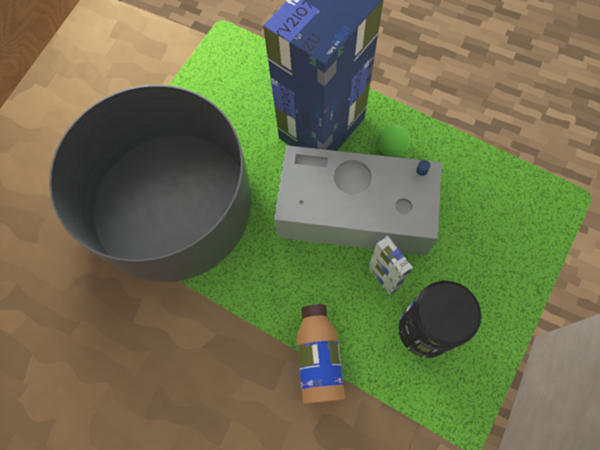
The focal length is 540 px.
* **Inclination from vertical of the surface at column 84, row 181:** 3°
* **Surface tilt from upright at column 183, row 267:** 2°
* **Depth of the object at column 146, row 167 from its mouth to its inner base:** 11 cm
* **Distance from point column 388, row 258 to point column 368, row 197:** 9 cm
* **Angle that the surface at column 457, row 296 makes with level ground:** 0°
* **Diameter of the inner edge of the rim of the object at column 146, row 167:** 21 cm
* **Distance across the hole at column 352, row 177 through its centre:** 5 cm
